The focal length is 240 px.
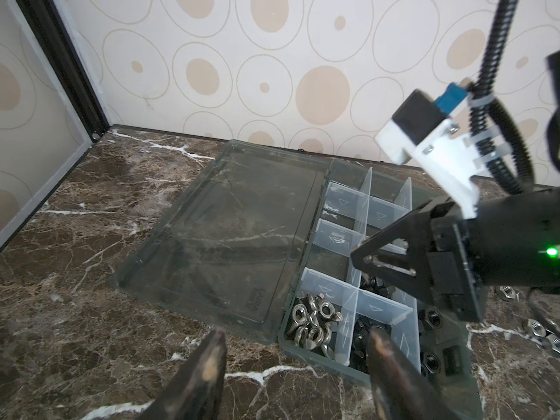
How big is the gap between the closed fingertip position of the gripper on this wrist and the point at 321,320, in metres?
0.21

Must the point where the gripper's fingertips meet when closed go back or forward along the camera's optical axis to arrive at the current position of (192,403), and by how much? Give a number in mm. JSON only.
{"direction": "back", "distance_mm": 32}

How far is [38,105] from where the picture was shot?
400 millimetres

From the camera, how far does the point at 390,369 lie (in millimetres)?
69

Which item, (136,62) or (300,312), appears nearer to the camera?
(300,312)

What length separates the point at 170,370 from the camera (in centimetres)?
24.6

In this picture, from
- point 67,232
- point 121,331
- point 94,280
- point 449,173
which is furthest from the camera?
point 67,232

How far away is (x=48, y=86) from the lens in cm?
41.3

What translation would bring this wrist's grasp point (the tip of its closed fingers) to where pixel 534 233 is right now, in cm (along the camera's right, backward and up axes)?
(14.0, -3.0, 3.7)

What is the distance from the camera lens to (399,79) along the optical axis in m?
0.42

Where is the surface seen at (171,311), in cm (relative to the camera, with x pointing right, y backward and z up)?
(-12.3, -28.0, -10.8)

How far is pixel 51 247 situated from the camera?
31.4 cm

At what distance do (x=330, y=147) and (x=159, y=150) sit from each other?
34.7cm

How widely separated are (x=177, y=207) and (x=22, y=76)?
0.942 feet

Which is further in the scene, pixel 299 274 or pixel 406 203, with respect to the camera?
pixel 406 203

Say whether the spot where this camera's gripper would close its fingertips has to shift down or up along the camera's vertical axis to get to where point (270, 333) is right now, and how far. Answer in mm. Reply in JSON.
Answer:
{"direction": "down", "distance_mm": 83}

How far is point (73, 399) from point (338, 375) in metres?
0.25

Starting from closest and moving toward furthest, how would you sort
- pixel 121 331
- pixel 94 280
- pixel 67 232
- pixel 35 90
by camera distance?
1. pixel 121 331
2. pixel 94 280
3. pixel 67 232
4. pixel 35 90

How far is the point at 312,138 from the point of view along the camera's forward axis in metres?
0.52

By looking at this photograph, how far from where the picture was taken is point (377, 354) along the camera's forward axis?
76 mm

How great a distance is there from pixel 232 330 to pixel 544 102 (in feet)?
2.25

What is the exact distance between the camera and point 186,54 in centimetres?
41.5

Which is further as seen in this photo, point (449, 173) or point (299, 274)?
point (299, 274)

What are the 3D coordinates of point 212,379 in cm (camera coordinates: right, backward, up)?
(-2.0, -7.4, -4.9)

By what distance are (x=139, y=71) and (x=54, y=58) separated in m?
0.12

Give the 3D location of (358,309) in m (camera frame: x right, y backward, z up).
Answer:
(0.098, -0.287, -0.116)

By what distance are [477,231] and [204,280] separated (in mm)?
284
